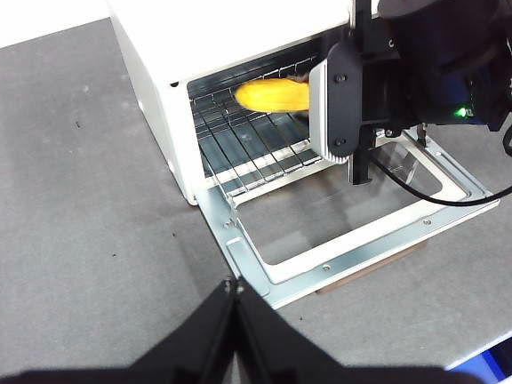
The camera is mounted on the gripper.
how much do we translate the arm in the plane at right angles to the fingers to target the oven seen at (209, 31)
1) 1 inch left, 4 inches up
2) 1 inch right, 4 inches down
3) 1 inch left, 4 inches down
4) 1 inch right, 4 inches up
-> 1) 1 inch left, 4 inches up
Is the corn seen at (272, 95) to the gripper's left or to its right?
1) left
2) right
-> 2) right
